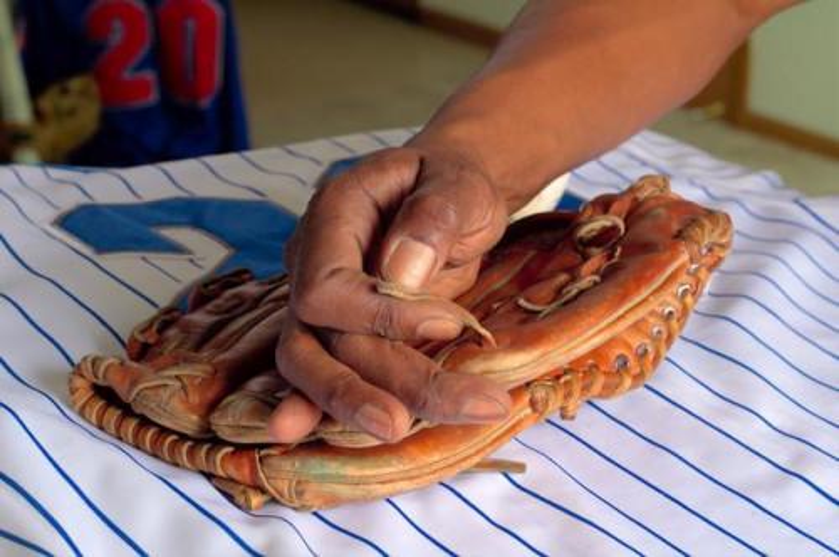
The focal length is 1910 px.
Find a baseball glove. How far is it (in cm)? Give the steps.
Location: (514, 338)
Edge pixels: (111, 433), (725, 252)
Apparent size = sqrt((725 - 111)^2 + (433 - 252)^2) = 640 px
True size: about 27.5 cm
Depth = focal length * true size / apparent size = 1910 * 27.5 / 640 = 82.1 cm
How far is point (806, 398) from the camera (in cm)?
89.4
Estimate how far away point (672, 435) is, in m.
0.857
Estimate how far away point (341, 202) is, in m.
0.786
